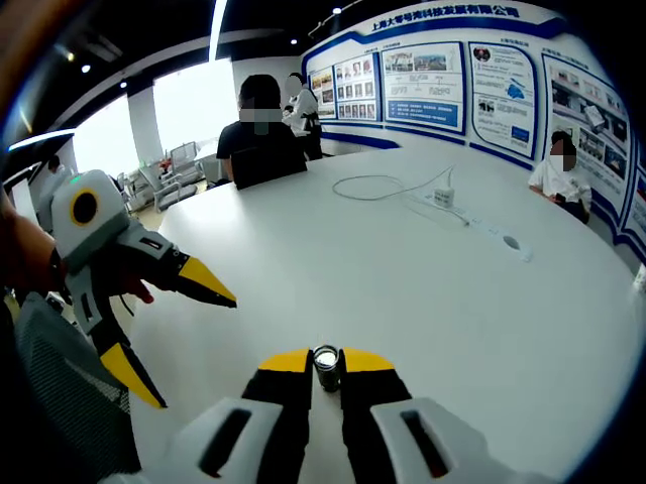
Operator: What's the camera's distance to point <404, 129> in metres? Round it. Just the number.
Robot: 2.3
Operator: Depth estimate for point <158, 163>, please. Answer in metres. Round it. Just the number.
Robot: 2.9
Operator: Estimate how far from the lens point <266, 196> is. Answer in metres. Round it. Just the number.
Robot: 0.5
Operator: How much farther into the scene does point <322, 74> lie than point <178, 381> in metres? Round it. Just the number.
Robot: 2.9
